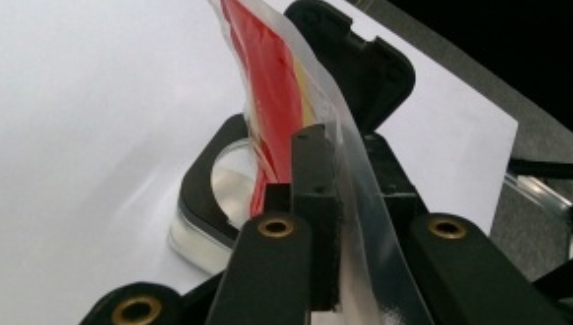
Input: Give me the range from the camera to point [26, 71]. (Unit: metres) Round it.
Output: Point [26, 71] sits about 0.30 meters away.
Input: Given point [162, 75] and point [318, 18], return the one closer to the camera.
Output: Point [318, 18], I think.
Input: What distance is point [436, 28] from the camera at, in metres? Round it.
Output: That's 1.11 meters.
Input: Is point [516, 282] in excess of 0.12 meters from the lens? (yes/no)
Output: No.
Input: How far off is point [188, 40] from whoever took this picture, in metres? Round it.
Output: It's 0.36 meters away.
